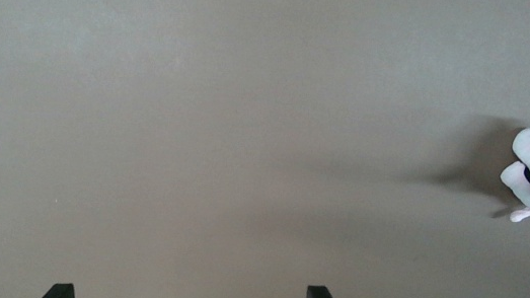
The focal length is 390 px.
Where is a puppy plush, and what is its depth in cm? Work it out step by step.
Position in the image: (522, 175)
Endpoints: (518, 132), (518, 221)
Size in the image = 221 - 132 = 89 px
Actual size ≈ 13.3 cm
Distance = focal length · actual size / size in the image = 390 · 13.3 / 89 = 58.3 cm
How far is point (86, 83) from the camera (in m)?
0.577
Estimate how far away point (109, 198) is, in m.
0.609
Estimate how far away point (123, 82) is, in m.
0.574
